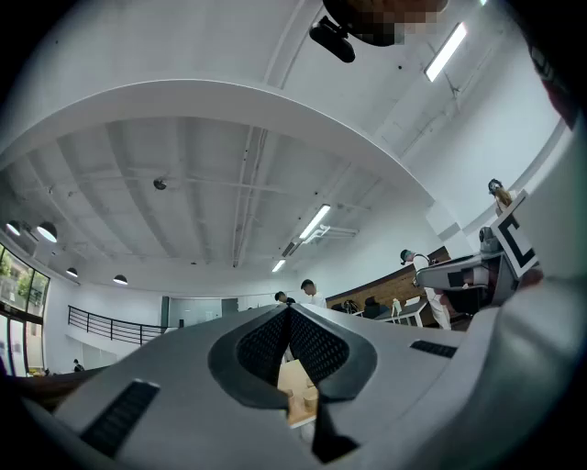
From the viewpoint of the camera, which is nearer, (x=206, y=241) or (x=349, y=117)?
(x=349, y=117)

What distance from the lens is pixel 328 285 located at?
173.74 inches

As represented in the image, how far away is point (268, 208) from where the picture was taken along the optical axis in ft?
10.241

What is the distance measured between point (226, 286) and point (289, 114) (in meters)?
5.760

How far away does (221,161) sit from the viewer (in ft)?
6.478

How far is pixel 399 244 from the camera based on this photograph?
8.145 ft

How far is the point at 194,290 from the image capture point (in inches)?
176.45

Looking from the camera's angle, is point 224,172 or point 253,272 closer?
point 224,172

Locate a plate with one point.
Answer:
[307,398]

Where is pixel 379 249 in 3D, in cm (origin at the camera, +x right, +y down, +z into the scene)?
(213.3, 32.6, 291.2)

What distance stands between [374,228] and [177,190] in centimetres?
426.8

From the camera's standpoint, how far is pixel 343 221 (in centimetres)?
366.0

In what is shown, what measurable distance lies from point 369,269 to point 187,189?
14.425 ft

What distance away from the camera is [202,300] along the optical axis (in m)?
5.157

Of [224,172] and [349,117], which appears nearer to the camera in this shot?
[349,117]

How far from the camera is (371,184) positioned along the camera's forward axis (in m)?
2.664

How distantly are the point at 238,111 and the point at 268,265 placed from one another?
19.039 ft

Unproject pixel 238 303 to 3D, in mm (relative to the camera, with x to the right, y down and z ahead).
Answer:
(-2327, 3117, 5748)
